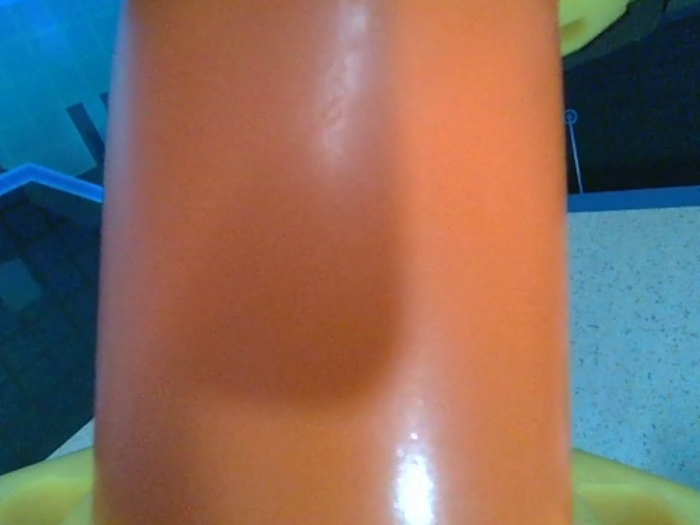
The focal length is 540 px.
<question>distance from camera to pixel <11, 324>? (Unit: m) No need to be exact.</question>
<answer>That's 0.51m.</answer>
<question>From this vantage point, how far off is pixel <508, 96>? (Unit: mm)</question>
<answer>About 54mm from the camera.</answer>
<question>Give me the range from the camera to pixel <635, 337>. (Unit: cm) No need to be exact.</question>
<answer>It's 41cm away.</answer>
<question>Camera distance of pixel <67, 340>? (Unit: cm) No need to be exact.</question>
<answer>Estimated at 55cm.</answer>
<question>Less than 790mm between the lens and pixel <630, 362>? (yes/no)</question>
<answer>yes</answer>
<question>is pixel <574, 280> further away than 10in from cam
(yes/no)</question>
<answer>yes</answer>
